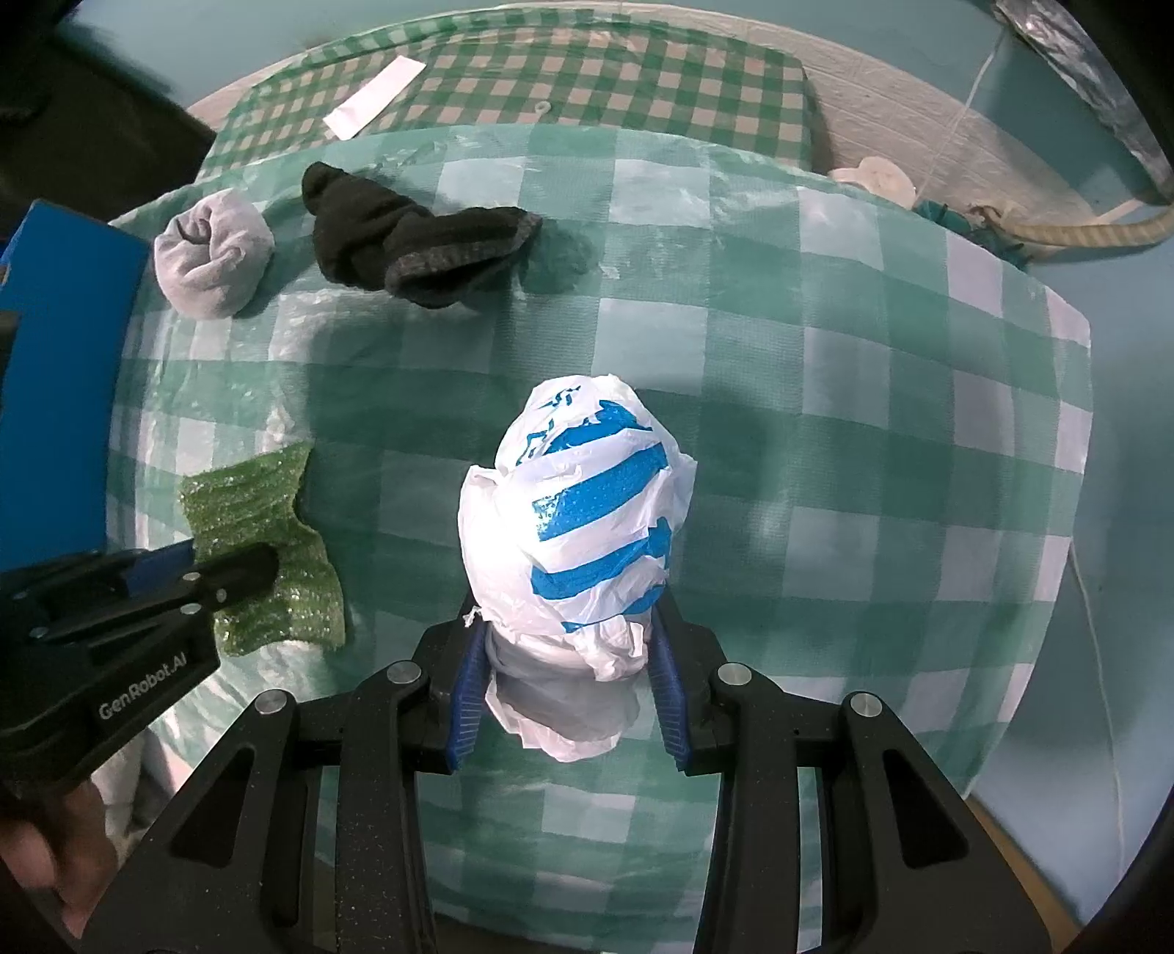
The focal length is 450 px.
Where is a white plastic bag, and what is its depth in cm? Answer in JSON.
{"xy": [569, 528], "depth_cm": 8.1}
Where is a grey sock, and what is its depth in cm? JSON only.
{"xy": [213, 253], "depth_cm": 12.7}
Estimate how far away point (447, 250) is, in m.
0.10
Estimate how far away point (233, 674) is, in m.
0.17
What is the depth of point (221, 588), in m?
0.11
